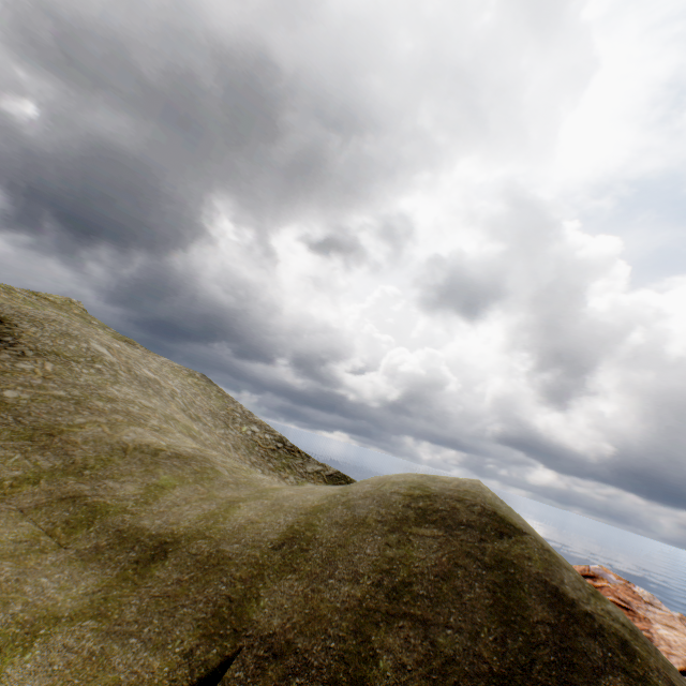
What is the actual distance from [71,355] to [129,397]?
570cm

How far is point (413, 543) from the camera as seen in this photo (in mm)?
10367

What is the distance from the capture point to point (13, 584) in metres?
7.77

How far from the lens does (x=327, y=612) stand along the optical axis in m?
8.19

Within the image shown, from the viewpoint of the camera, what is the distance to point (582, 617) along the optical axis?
8977 mm

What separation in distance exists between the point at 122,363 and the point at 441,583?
27941 mm

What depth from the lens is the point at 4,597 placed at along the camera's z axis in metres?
7.40

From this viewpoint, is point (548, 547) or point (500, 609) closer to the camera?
point (500, 609)

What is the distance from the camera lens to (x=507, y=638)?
8008mm

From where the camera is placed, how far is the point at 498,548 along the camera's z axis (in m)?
10.4

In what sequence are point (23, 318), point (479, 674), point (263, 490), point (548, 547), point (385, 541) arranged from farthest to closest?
point (23, 318)
point (263, 490)
point (548, 547)
point (385, 541)
point (479, 674)

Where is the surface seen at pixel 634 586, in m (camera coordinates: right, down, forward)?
(20.73, 17.37, 24.44)

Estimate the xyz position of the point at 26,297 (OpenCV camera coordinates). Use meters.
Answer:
(-40.66, -5.85, 44.03)

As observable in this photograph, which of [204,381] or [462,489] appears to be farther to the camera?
[204,381]

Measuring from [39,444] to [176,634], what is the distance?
1070cm

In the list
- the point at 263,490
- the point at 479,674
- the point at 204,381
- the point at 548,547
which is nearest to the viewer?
the point at 479,674

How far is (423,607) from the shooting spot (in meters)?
8.49

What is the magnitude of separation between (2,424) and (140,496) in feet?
23.3

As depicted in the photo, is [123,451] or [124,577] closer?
[124,577]

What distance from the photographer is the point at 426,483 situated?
45.3ft

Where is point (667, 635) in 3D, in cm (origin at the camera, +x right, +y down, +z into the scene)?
(1517, 1366, 1605)

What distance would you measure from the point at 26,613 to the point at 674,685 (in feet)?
49.0

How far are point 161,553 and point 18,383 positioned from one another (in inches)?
558
